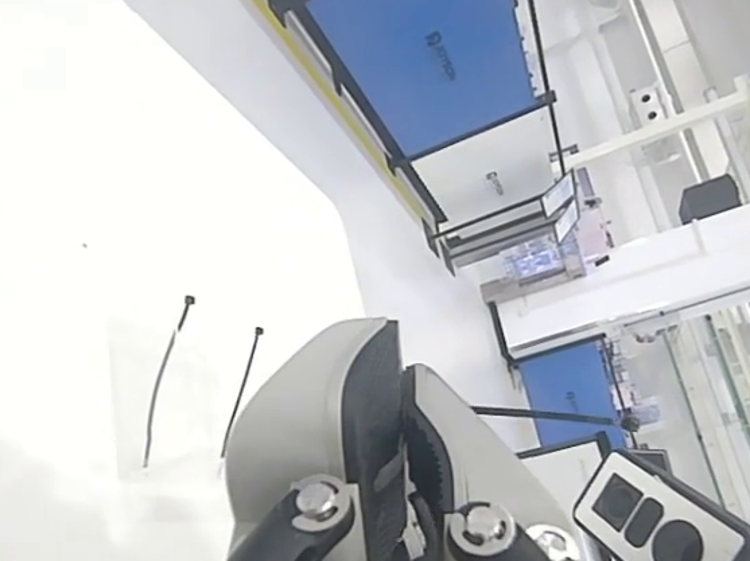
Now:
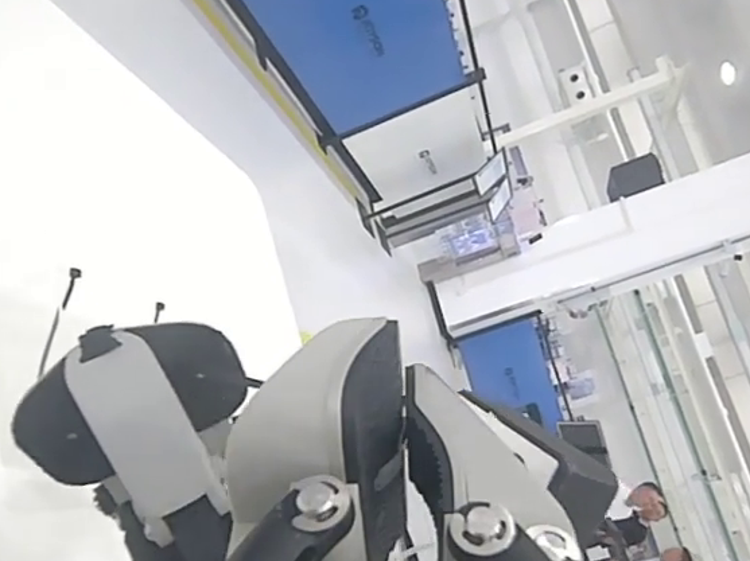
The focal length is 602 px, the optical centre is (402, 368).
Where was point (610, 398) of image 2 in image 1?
[676, 427]
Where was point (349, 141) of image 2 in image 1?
[417, 164]
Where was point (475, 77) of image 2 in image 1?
[546, 99]
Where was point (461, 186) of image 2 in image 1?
[527, 207]
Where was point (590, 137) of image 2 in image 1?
[661, 159]
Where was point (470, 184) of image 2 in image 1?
[537, 206]
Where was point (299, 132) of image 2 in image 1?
[370, 155]
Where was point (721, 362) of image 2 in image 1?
out of view
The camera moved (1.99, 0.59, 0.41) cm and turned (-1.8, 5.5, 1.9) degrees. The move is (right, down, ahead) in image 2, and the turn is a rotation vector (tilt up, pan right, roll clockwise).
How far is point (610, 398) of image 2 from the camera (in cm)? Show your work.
Same point in image 1: (676, 427)
Lens distortion: small
Corrected for the turn = (676, 427) rotated by (1.8, -5.5, -1.9) degrees = (610, 398)
Parallax in x = 610 - 610 = 0 px, too small to triangulate
Depth by eye ~ 566.2 cm
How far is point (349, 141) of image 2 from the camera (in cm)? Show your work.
Same point in image 1: (417, 164)
Lens distortion: small
Corrected for the turn = (417, 164) rotated by (1.8, -5.5, -1.9) degrees = (352, 143)
Parallax in x = 352 - 349 = 3 px, too small to triangulate
Depth by eye ~ 329.0 cm
